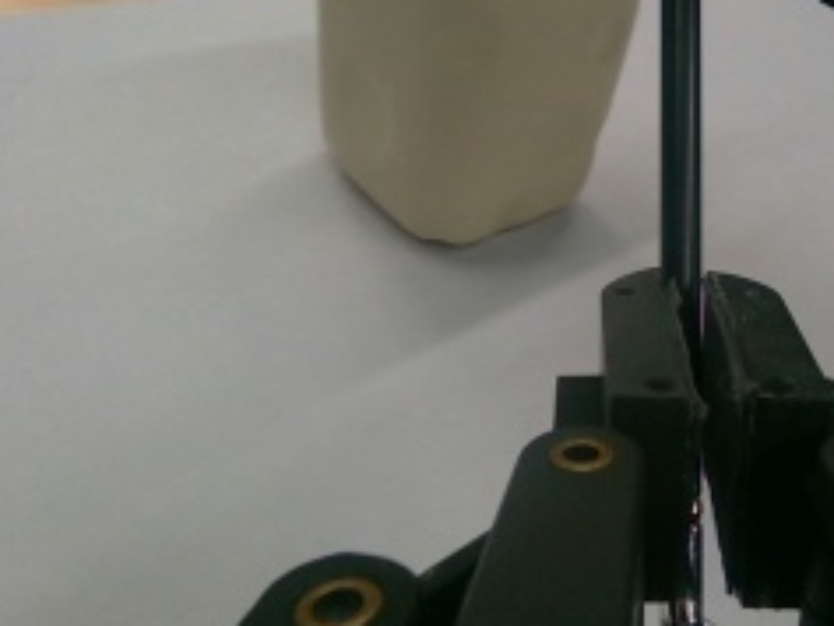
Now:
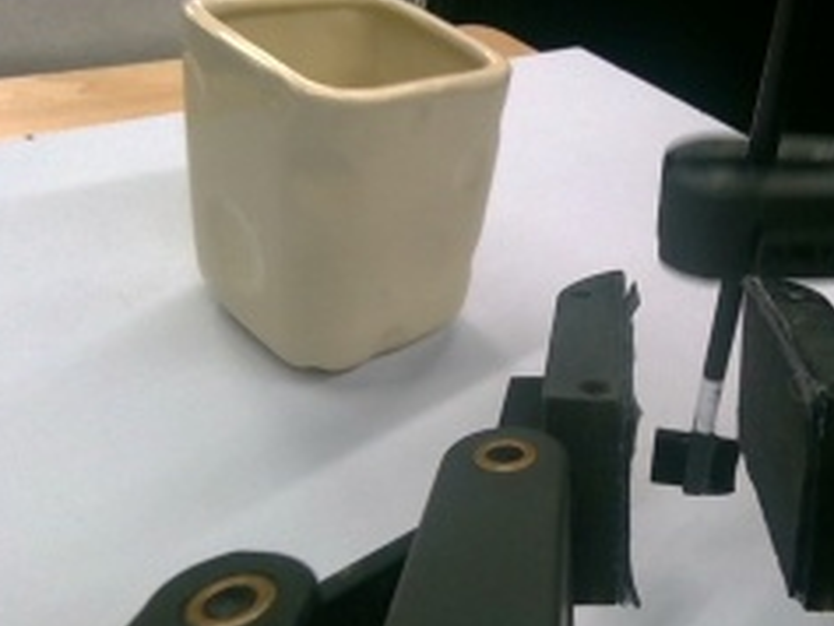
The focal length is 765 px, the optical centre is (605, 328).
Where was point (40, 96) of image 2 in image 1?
out of view
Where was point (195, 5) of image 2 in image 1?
out of view
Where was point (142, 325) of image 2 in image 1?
[268, 189]
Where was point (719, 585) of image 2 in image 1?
out of view
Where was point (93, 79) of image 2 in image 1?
out of view
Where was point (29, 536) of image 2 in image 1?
[176, 384]
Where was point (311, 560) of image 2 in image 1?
[439, 429]
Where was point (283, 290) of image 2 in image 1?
[412, 157]
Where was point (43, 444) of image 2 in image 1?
[183, 299]
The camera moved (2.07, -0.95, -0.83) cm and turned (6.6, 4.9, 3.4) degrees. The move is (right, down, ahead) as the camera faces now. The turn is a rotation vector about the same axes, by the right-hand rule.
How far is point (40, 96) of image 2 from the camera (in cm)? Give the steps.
In image 1: out of view, so can't triangulate
Depth by eye: about 39.9 cm
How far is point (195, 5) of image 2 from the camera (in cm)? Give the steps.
In image 1: out of view, so can't triangulate
Depth by eye: about 22.6 cm
